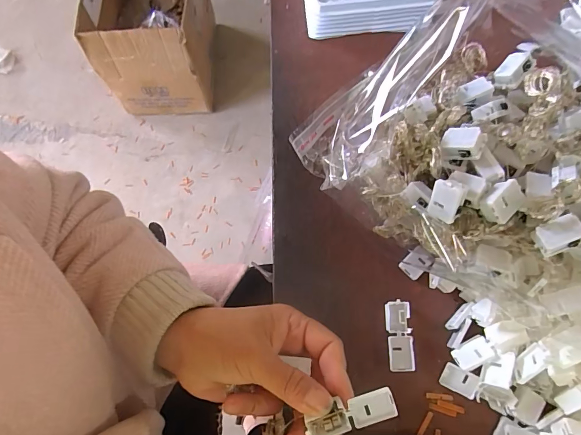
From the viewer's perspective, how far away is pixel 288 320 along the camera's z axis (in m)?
0.25

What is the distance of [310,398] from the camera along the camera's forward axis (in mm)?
213

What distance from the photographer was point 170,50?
38.67 inches

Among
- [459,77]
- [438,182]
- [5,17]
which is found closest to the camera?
[438,182]

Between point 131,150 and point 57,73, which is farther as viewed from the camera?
point 57,73

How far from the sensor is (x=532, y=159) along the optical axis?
0.26 metres

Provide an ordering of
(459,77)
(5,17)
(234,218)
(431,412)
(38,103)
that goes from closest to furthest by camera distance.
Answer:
(431,412), (459,77), (234,218), (38,103), (5,17)

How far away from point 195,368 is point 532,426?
26.0cm

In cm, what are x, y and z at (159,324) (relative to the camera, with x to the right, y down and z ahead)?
(-9.0, 7.4, 24.7)

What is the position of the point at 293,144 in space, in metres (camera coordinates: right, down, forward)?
(0.002, -0.048, 0.248)

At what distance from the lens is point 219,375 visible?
0.23m

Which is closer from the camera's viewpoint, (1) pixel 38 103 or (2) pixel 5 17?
(1) pixel 38 103

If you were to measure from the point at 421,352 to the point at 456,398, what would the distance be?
0.04 meters

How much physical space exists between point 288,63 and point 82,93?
1181 mm

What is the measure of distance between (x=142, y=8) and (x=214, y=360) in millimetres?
1301

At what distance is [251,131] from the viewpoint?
3.874 feet

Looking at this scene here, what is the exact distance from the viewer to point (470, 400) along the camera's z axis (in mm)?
277

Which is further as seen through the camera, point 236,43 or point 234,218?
point 236,43

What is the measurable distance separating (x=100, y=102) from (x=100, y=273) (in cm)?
116.9

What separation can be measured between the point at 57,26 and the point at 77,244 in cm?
149.4

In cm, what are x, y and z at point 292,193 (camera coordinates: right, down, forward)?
(0.2, -2.2, 34.1)

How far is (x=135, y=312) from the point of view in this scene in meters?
0.26

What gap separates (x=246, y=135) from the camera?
118.3cm
